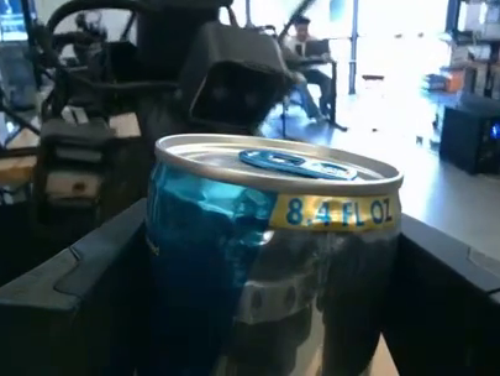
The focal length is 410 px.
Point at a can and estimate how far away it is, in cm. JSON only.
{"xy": [273, 214], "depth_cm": 6.9}
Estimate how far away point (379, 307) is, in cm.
7.9
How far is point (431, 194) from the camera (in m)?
3.079
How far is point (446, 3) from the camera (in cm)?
417.1
